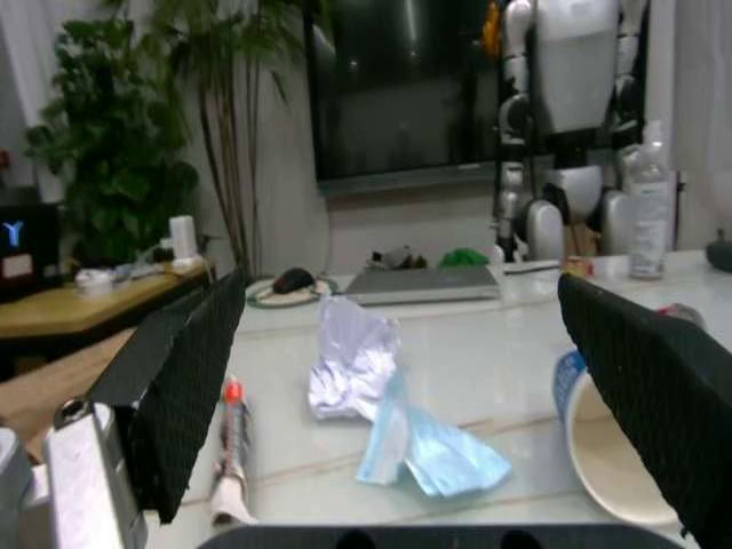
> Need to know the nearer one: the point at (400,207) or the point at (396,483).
point at (396,483)
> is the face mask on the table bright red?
no, the face mask is light blue.
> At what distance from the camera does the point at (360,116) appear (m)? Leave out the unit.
2.37
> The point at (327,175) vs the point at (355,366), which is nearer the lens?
point at (355,366)
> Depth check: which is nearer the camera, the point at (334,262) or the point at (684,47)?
point at (684,47)
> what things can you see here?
a crumpled white sheet, a blue face mask, a paper cup, a clear bottle, a laptop, a computer mouse, a robot, a big screen and some plants.
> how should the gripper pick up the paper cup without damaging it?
gently, with a light squeeze
